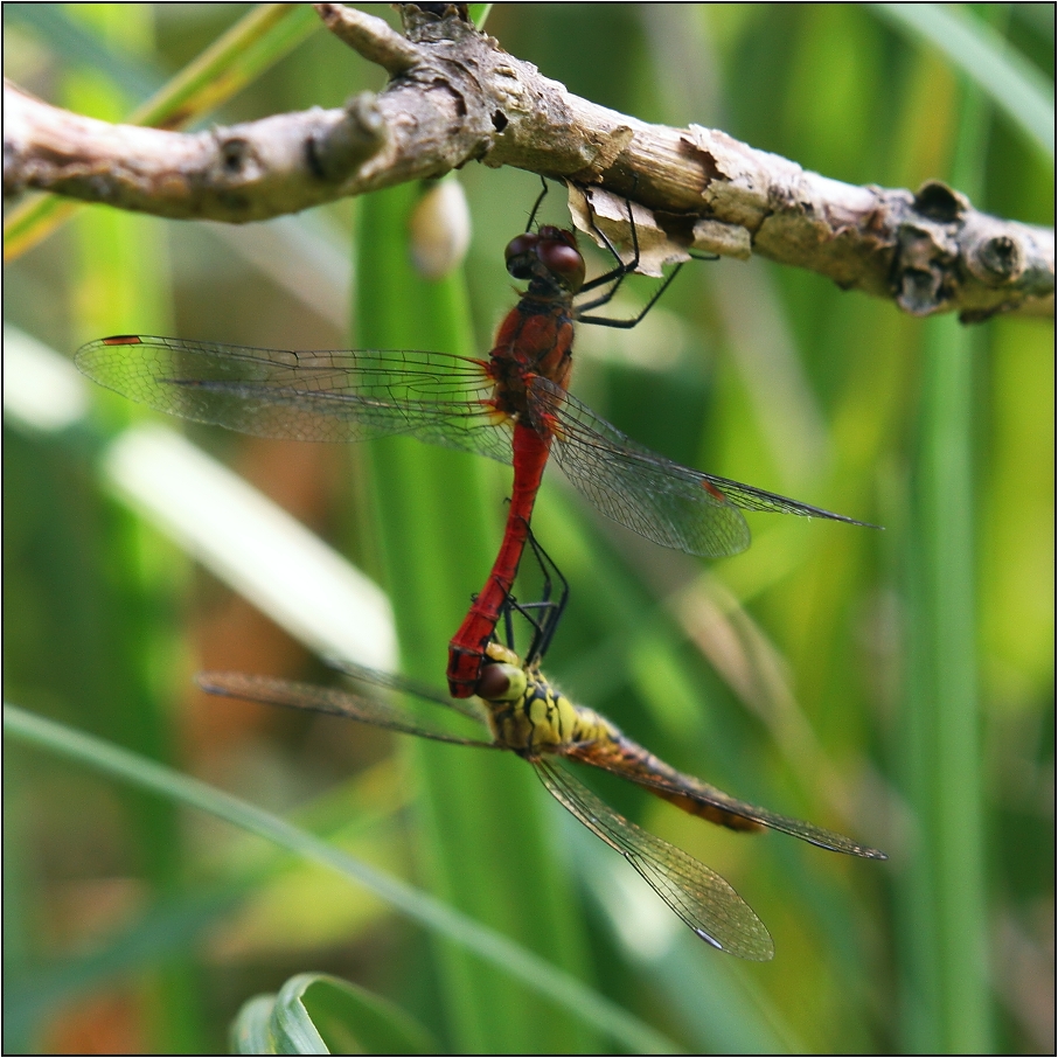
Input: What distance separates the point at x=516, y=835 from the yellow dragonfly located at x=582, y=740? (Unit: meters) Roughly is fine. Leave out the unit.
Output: 0.01
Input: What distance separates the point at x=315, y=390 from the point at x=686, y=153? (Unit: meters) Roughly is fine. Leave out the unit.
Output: 0.03
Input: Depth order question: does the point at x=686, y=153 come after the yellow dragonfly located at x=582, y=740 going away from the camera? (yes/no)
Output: no
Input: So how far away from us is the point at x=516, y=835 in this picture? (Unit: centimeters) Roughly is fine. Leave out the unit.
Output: 11
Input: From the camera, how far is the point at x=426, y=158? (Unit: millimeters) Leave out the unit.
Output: 71
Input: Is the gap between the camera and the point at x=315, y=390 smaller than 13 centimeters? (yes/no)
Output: yes
